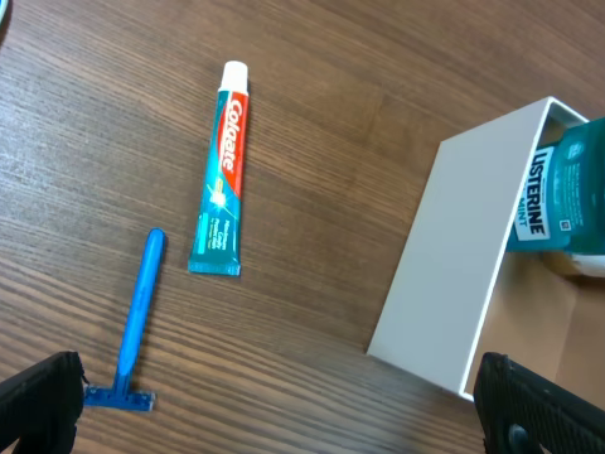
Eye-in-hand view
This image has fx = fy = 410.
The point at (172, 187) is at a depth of 27.2 cm.
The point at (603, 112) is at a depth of 41.7 cm.
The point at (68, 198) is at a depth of 25.0 cm.
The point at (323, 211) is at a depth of 30.7 cm.
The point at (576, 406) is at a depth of 6.9 cm.
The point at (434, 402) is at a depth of 32.4 cm.
